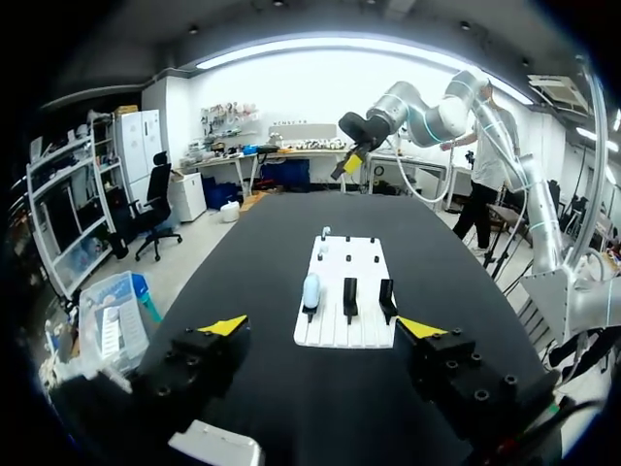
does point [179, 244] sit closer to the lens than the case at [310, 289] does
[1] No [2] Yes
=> 1
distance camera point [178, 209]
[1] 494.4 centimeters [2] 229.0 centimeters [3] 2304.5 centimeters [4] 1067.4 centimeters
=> 2
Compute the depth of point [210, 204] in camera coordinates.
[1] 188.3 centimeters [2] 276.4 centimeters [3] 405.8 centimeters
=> 2
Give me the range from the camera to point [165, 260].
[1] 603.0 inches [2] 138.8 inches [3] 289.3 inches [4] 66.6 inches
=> 4
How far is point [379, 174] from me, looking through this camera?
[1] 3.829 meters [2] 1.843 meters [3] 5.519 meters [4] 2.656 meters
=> 4
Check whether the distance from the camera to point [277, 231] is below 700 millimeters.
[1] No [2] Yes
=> 2
